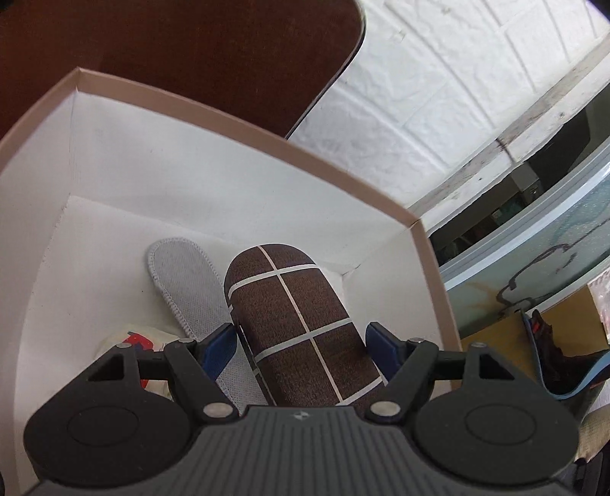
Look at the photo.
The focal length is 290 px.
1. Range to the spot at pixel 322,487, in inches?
1.5 in or so.
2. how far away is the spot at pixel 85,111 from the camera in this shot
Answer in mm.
The depth is 117 mm.
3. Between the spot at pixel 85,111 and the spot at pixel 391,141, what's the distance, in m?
approx 0.254 m
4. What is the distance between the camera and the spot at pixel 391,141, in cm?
It's about 24.5 cm away.
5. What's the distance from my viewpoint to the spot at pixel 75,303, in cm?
14.8 cm.
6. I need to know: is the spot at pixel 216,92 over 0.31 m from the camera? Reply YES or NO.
NO
